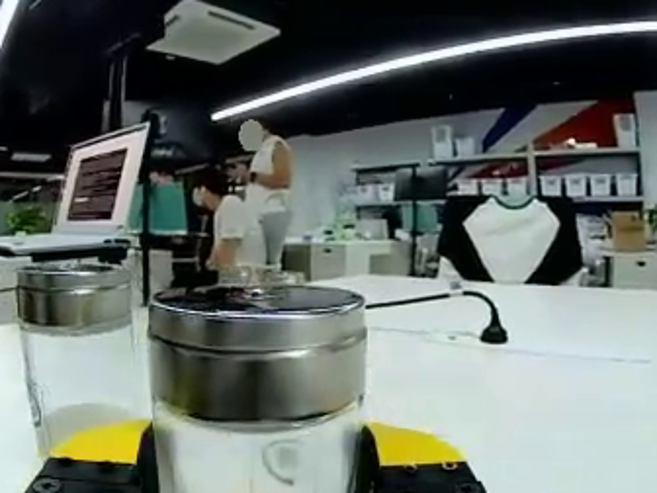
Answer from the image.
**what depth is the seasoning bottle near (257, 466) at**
about 7.9 cm

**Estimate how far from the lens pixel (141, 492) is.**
about 7.2 cm

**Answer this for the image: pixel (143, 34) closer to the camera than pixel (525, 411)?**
no

